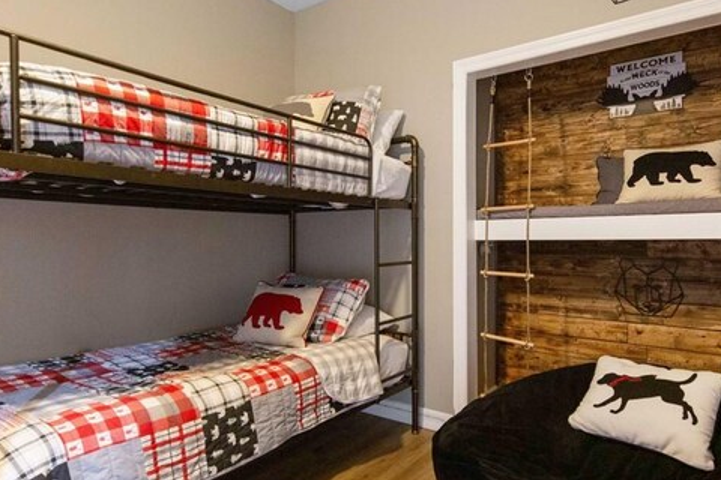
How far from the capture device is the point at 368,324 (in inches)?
103

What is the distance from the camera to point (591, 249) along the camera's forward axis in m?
2.72

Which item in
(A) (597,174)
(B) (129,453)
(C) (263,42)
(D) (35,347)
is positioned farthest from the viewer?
(C) (263,42)

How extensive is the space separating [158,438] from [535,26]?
2437mm

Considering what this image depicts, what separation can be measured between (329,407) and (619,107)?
7.28 feet

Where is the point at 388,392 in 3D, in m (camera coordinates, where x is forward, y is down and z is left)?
(2.48, 0.81, -0.15)

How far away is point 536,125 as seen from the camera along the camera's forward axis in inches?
115

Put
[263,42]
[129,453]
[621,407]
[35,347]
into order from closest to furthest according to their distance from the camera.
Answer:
[129,453], [621,407], [35,347], [263,42]

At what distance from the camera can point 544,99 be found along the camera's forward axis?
2891 mm

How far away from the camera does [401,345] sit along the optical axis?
2.59 metres

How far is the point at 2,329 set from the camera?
206 centimetres

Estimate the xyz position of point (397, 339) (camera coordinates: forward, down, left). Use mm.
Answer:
(2677, 568, -211)

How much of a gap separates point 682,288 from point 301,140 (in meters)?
2.09

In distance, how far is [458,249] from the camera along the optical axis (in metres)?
2.62

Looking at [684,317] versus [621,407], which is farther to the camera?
[684,317]

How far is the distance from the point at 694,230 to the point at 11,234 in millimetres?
2894

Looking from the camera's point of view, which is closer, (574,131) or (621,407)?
(621,407)

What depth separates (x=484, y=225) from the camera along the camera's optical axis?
8.56ft

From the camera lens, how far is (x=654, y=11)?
2.06 meters

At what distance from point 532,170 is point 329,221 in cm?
133

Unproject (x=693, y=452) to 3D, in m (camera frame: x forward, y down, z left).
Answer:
(1.61, 0.75, -1.17)

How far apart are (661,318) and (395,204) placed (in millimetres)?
1546

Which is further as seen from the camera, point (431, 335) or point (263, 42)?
point (263, 42)
